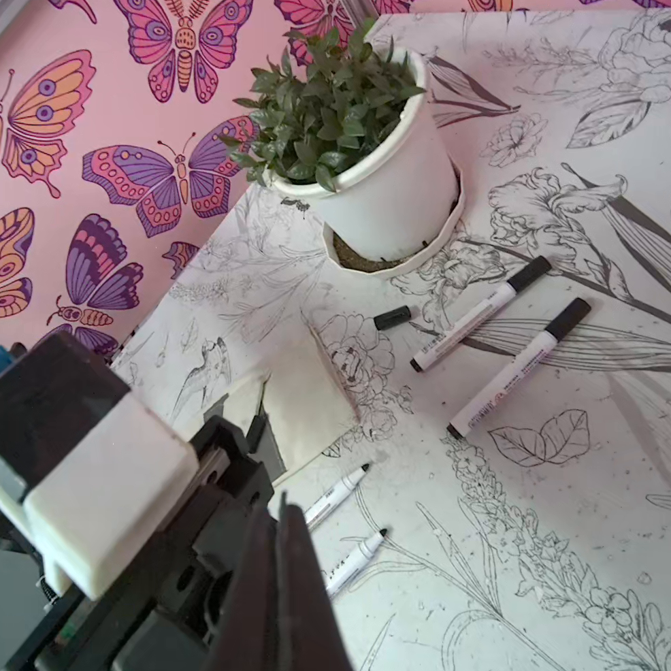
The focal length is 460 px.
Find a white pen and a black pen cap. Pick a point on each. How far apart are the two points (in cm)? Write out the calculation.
White pen: pixel (537, 265), depth ≈ 38.3 cm
Black pen cap: pixel (578, 307), depth ≈ 34.7 cm
Offset in the image plane ≈ 3.3 cm
Depth offset = 38.3 - 34.7 = 3.6 cm
Total distance = √(offset in the image plane² + depth offset²) = √(3.3² + 3.6²) = 4.9 cm
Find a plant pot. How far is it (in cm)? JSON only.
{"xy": [388, 208], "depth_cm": 42.5}
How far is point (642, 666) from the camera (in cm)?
25.0
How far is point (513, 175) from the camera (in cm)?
45.2
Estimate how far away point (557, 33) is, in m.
0.51
